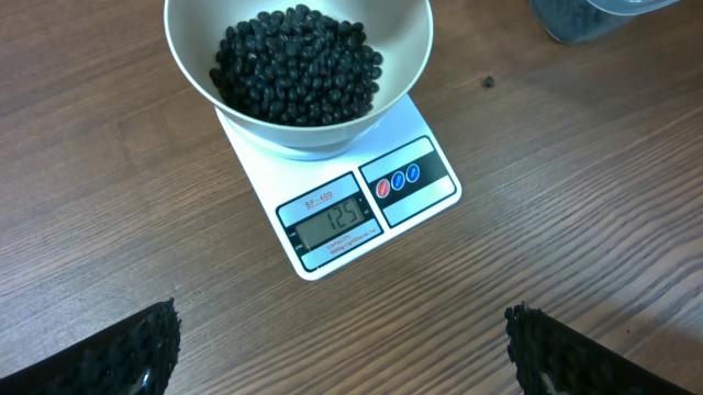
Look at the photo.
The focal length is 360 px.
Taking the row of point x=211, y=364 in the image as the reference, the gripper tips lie above it.
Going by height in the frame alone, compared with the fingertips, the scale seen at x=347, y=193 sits higher.
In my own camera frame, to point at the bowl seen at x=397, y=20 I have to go up.
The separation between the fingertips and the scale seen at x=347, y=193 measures 18.8 centimeters.
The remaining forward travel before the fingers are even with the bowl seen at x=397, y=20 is 23.0 centimeters.
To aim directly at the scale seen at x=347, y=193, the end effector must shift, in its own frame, down.
